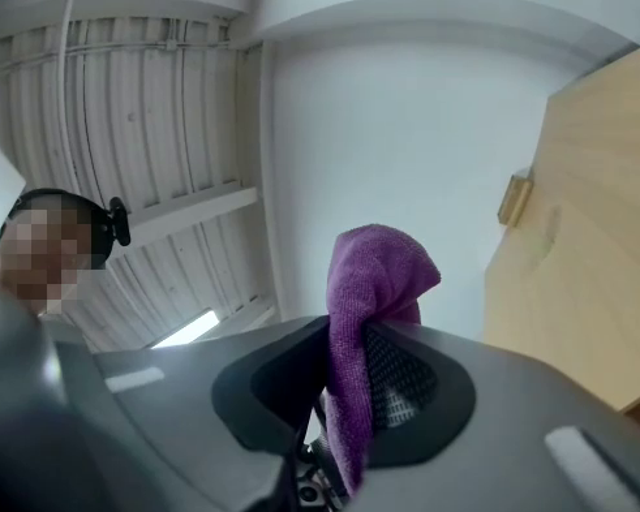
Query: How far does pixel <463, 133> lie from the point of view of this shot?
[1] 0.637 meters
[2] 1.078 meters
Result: [1] 0.637 meters
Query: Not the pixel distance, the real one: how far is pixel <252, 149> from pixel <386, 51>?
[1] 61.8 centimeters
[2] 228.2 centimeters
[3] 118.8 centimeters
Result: [3] 118.8 centimeters
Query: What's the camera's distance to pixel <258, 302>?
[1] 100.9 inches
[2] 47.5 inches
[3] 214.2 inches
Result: [1] 100.9 inches
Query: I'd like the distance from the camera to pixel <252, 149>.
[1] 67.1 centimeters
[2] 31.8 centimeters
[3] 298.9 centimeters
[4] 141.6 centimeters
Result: [4] 141.6 centimeters
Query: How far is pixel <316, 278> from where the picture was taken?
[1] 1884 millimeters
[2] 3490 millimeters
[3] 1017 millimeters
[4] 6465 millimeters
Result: [1] 1884 millimeters
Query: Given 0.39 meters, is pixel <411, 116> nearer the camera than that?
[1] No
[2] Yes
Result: [1] No
